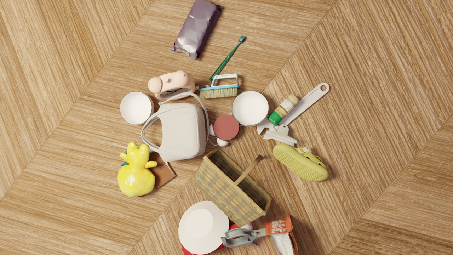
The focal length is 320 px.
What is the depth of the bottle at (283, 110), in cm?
103.5
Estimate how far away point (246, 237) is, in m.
1.006
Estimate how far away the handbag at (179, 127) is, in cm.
105.3
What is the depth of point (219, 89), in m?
1.049
